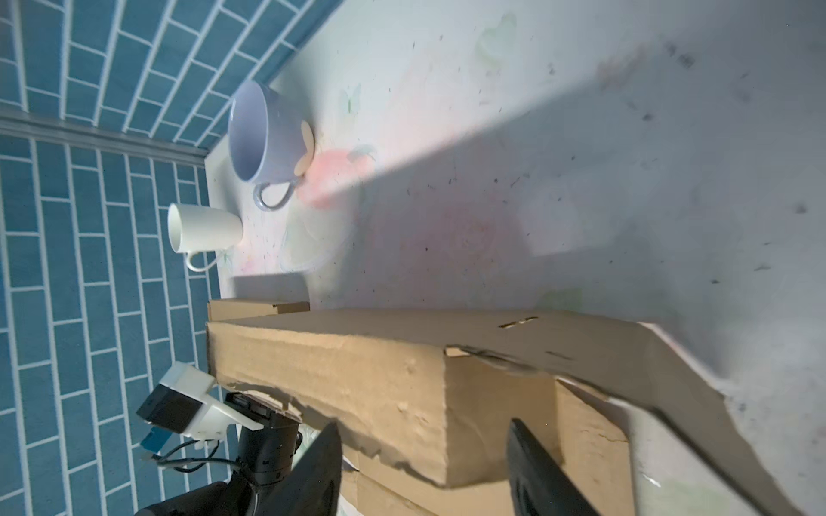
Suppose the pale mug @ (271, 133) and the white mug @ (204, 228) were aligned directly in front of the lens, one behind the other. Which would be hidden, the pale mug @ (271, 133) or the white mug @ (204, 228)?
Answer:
The white mug.
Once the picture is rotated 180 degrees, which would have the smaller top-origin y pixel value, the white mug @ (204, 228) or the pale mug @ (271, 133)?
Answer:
The white mug.
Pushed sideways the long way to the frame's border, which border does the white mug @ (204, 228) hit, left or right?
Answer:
Right.
